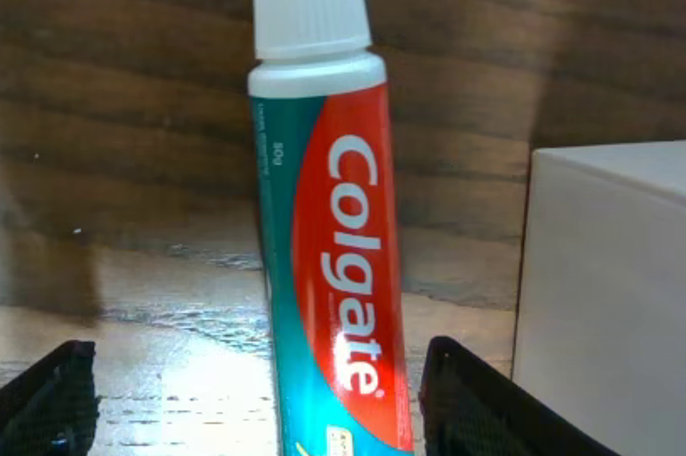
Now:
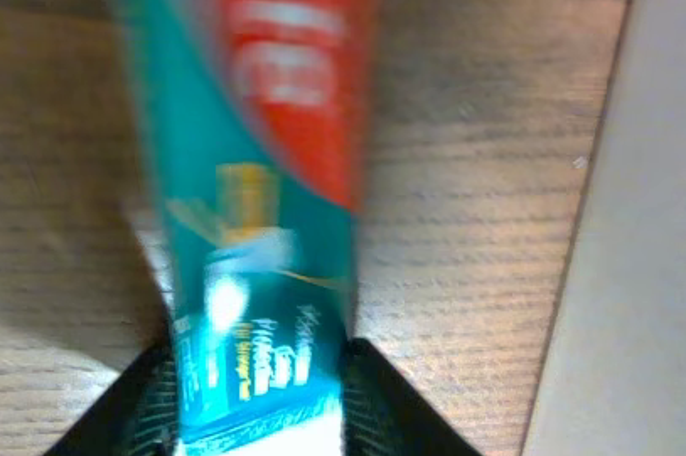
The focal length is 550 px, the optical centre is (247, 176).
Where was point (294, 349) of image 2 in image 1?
out of view
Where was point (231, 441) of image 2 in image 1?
out of view
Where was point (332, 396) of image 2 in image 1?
out of view
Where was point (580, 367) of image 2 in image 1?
out of view
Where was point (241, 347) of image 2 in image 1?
out of view
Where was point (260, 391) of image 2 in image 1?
out of view
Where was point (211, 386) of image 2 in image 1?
out of view
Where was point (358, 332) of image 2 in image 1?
out of view
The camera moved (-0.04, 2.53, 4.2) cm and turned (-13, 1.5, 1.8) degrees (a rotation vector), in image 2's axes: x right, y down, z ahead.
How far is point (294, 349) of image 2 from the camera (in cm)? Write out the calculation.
Same point in image 1: out of view, so can't triangulate
Depth ≈ 8.8 cm
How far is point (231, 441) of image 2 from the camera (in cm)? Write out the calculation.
Same point in image 1: out of view, so can't triangulate
Depth ≈ 9.4 cm
